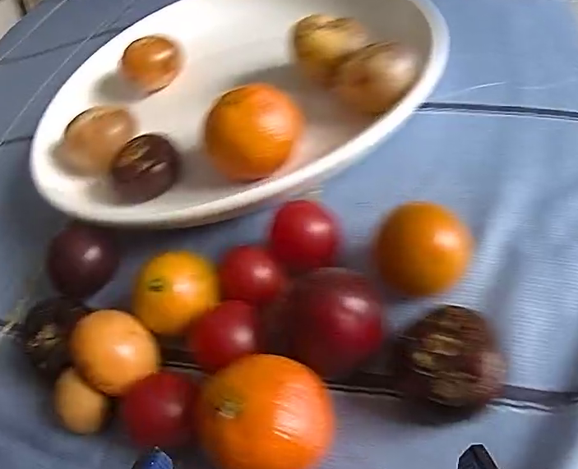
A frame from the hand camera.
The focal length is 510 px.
How far does the camera sit from the spot at (35, 432)? Reply in plain English.
The depth is 8.1 in.
Find the distance between the spot at (375, 17) and the camera. Reply in plain English.
12.4 in from the camera.
Is the spot at (209, 416) nearer the camera than the spot at (146, 120), or is it the reverse? Reply in plain English.
Looks like the spot at (209, 416).
How far from the camera would you say the spot at (102, 448) is? Reply in plain English.
Its depth is about 7.5 in.
Determine whether the spot at (168, 218) or the spot at (141, 172) is closer to the camera. Reply in plain English.
That's the spot at (168, 218).
Please estimate how far the spot at (209, 416) lies from the spot at (375, 17). Reply in plain English.
10.8 in
Next, the distance between the spot at (35, 432) and the spot at (102, 448). Reply in plain English.
Around 1.7 in.
